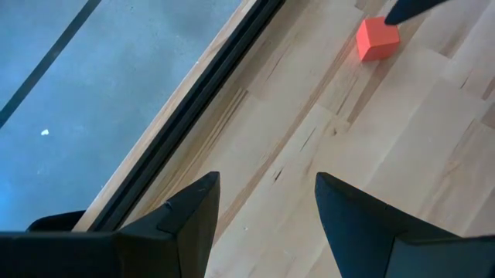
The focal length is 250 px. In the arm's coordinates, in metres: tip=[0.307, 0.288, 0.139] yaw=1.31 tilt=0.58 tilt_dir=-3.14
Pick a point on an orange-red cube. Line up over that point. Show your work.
Orange-red cube: at (377, 35)
Where the gripper would land: (284, 191)
Gap right in the picture: about 0.094 m
Gap up in the picture: about 0.146 m
Picture right, in the arm's axes = (cos(yaw), sin(yaw)) = (cos(1.31), sin(1.31)) = (0.258, 0.966)
Picture up, in the arm's axes = (-sin(yaw), cos(yaw)) = (-0.966, 0.258)
Move = gap right * picture right + gap up * picture up = 0.094 * (0.258, 0.966) + 0.146 * (-0.966, 0.258) = (-0.117, 0.128) m
Goal = tip + move = (0.307, 0.288) + (-0.117, 0.128) = (0.190, 0.416) m
Distance to move = sqrt((-0.117)^2 + 0.128^2) = 0.173 m
Lined up before moving (within 0.02 m)? 0.173 >= 0.02, so no
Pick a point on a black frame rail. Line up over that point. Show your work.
Black frame rail: at (191, 107)
Where the gripper would land: (284, 191)
Gap right in the picture: about -0.096 m
Gap up in the picture: about 0.088 m
Picture right, in the arm's axes = (cos(yaw), sin(yaw)) = (cos(1.31), sin(1.31)) = (0.258, 0.966)
Picture up, in the arm's axes = (-sin(yaw), cos(yaw)) = (-0.966, 0.258)
Move = gap right * picture right + gap up * picture up = -0.096 * (0.258, 0.966) + 0.088 * (-0.966, 0.258) = (-0.110, -0.070) m
Goal = tip + move = (0.307, 0.288) + (-0.110, -0.070) = (0.197, 0.218) m
Distance to move = sqrt((-0.110)^2 + (-0.070)^2) = 0.130 m
Lined up before moving (within 0.02 m)? 0.130 >= 0.02, so no
